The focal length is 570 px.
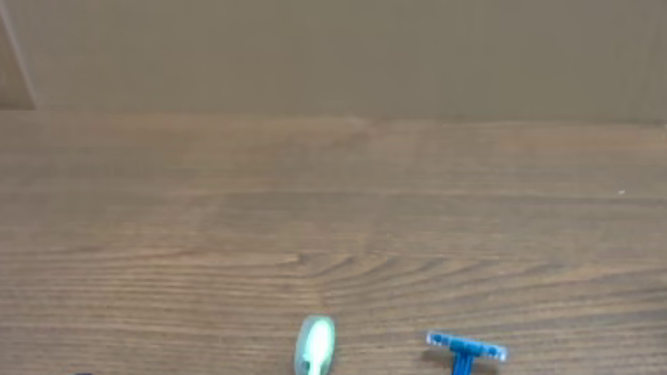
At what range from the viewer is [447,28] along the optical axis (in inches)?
22.02

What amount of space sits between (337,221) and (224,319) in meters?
0.126

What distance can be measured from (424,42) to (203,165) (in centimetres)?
24.6

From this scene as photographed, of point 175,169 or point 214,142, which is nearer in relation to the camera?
point 175,169

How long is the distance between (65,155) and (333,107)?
26.5 cm

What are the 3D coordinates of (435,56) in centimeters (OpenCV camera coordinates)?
(10.4, -13.2, 57.4)

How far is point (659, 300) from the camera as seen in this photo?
1.127ft

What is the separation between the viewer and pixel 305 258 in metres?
0.404

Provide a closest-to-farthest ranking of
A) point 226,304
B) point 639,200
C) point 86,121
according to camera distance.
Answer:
point 226,304, point 639,200, point 86,121

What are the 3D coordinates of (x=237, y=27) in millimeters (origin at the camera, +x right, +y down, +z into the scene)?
(-95, -161, 589)

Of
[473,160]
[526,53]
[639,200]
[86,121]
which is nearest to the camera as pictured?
[639,200]

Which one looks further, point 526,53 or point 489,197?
point 526,53

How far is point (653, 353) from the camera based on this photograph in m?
0.307

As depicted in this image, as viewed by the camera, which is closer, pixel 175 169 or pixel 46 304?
pixel 46 304

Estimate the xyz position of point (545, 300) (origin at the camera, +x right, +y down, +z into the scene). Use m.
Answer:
(0.136, 0.073, 0.352)

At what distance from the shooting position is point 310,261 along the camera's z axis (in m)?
0.402

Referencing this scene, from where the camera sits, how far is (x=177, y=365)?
1.070ft

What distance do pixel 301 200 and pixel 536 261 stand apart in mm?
193

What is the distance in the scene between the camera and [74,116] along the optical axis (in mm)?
653

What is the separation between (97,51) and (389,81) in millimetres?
308

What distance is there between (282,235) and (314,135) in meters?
0.176

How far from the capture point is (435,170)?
505 mm

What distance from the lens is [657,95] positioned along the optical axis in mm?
561
